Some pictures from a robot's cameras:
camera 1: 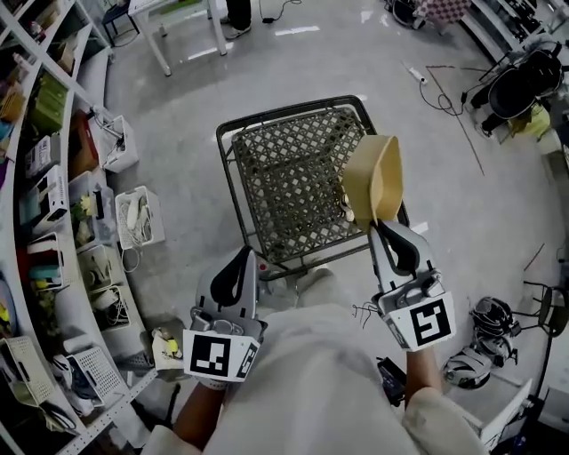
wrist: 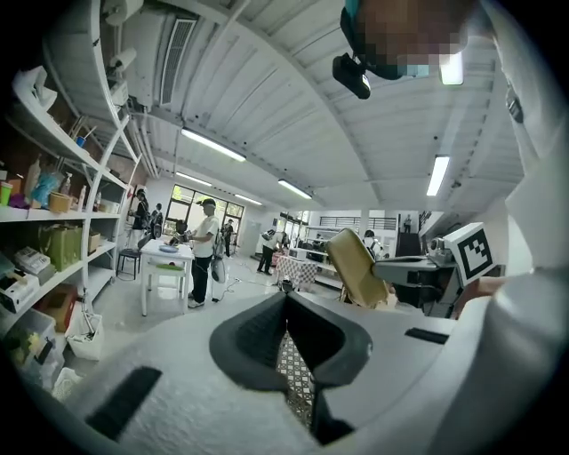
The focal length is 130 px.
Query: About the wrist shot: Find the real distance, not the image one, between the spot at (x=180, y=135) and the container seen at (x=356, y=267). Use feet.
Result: Approx. 12.3 feet.
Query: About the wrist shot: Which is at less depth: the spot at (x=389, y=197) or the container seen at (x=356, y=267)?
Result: The container seen at (x=356, y=267).
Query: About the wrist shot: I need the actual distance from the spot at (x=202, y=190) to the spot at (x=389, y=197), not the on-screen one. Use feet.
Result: Approx. 20.8 feet.
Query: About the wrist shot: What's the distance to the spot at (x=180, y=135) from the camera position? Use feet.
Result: Approx. 7.1 feet.
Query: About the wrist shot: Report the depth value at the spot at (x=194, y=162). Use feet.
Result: Approx. 11.0 feet.
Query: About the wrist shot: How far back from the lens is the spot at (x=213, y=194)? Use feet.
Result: Approx. 15.5 feet.
